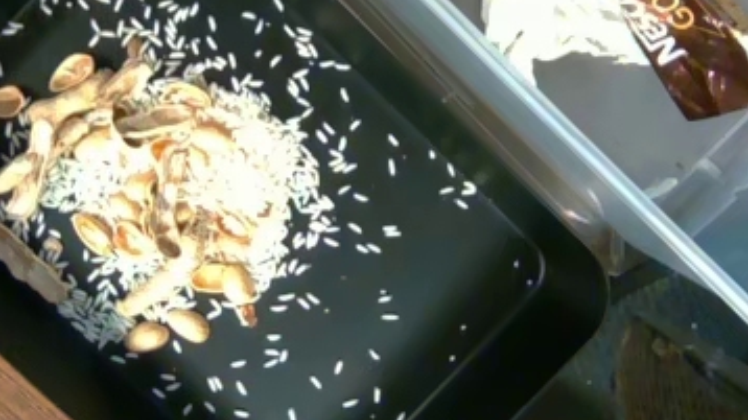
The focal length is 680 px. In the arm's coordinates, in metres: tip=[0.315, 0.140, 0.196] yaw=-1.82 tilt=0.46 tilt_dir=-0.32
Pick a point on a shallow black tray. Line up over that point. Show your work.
Shallow black tray: at (487, 272)
Going straight down, the gripper lands at: (274, 192)
Gap right in the image ~ 0.096 m
Gap up in the image ~ -0.035 m
Image right, in the arm's axes = (cos(yaw), sin(yaw)) = (cos(-1.82), sin(-1.82)) = (-0.247, -0.969)
Image up, in the arm's axes = (-sin(yaw), cos(yaw)) = (0.969, -0.247)
Move = gap right * image right + gap up * image up = 0.096 * (-0.247, -0.969) + (-0.035) * (0.969, -0.247) = (-0.058, -0.084) m
Goal = tip + move = (0.315, 0.140) + (-0.058, -0.084) = (0.257, 0.056) m
Distance to move = sqrt((-0.058)**2 + (-0.084)**2) = 0.102 m
Lined up to begin with (within 0.02 m)? 0.102 >= 0.02, so no
